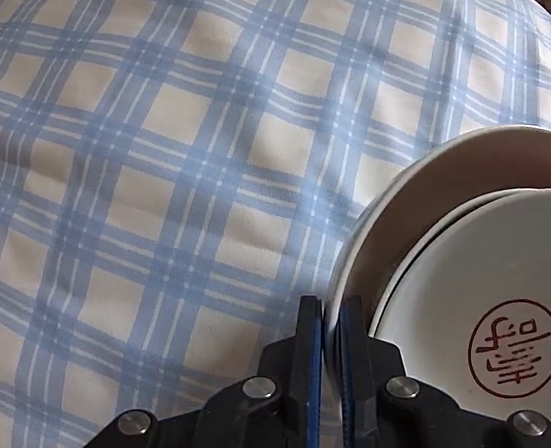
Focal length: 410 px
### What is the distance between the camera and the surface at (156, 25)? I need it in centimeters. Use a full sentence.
In this image, the depth of the surface at (156, 25) is roughly 21.1 cm.

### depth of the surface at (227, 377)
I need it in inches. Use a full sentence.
The camera is separated from the surface at (227, 377) by 7.2 in.

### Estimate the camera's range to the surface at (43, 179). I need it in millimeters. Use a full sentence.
From the viewpoint of this photo, the surface at (43, 179) is 192 mm away.

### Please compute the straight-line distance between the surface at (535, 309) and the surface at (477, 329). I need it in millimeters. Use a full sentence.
The vector from the surface at (535, 309) to the surface at (477, 329) has a length of 24 mm.

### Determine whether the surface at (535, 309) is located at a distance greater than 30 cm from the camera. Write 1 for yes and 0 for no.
0

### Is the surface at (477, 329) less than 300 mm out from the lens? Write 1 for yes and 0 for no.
1

